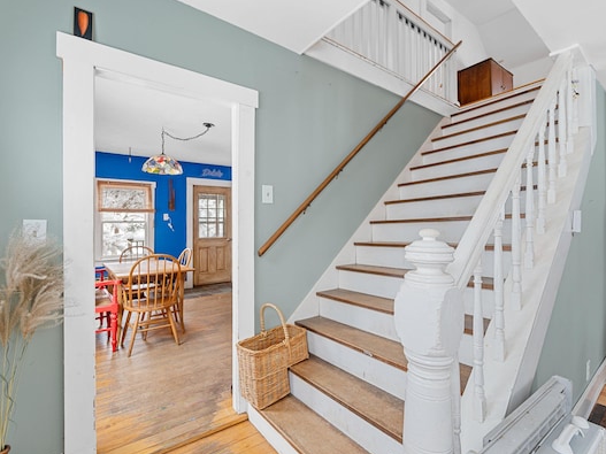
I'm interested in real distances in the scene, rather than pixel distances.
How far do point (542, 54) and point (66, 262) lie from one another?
6262 millimetres

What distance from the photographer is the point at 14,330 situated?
1.40 meters

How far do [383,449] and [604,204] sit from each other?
260cm

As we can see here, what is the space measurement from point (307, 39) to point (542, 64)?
456 centimetres

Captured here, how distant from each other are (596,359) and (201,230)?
5.97 meters

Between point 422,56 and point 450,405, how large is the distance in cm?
389

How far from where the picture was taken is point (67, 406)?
148cm

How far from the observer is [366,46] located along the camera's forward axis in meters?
2.92

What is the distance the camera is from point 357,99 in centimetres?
265

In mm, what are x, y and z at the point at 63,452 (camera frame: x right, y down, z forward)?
(-1065, 1006, 1479)

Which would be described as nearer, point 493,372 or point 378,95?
point 493,372

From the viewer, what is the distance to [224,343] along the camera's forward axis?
324 centimetres

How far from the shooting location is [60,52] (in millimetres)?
1459

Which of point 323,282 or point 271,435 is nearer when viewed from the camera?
point 271,435

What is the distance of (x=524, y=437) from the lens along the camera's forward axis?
1.00 m

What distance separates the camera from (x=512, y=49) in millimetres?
4900

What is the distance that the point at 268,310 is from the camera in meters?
2.15

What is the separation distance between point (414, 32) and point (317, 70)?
1946mm

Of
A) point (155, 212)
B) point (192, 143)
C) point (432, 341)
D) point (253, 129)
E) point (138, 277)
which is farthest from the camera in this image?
point (155, 212)

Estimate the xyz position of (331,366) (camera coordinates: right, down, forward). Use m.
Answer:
(0.17, 0.83, 1.92)

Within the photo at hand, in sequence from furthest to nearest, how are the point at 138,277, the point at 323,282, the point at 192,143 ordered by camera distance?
the point at 192,143 > the point at 138,277 > the point at 323,282

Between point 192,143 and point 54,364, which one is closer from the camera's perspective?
point 54,364

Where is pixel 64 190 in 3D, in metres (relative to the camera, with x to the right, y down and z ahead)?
(-1.06, -0.16, 1.47)
